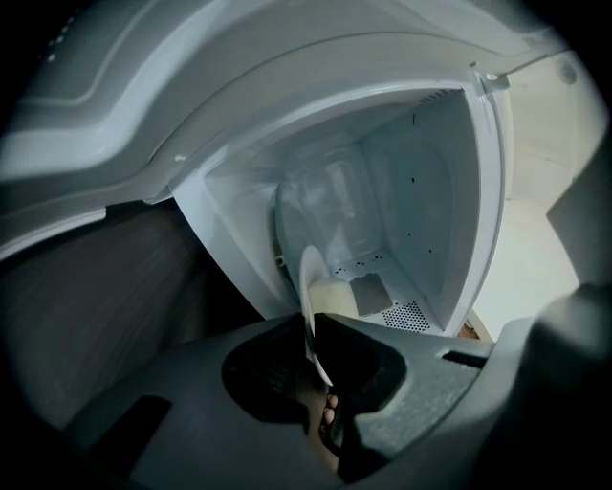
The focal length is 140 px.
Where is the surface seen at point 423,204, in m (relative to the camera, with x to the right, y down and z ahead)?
(0.171, -0.057, 0.177)

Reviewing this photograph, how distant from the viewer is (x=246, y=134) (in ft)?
0.201

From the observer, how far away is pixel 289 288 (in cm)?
14.8

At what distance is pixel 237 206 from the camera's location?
10.4cm

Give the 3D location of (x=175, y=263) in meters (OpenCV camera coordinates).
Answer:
(-0.095, 0.015, 0.083)

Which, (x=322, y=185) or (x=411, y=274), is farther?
(x=322, y=185)

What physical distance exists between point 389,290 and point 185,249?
32.6 centimetres

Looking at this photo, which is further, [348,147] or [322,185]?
[322,185]

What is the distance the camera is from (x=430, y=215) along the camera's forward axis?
0.170 metres

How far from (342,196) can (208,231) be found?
306mm

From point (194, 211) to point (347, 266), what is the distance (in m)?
0.364

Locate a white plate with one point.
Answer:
(309, 277)

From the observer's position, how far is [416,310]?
0.661ft

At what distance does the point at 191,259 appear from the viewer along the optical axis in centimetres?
9.7

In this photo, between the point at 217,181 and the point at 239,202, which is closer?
the point at 217,181

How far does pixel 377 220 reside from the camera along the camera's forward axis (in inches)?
13.63

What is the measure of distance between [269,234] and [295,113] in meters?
0.110

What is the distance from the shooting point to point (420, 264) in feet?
0.734
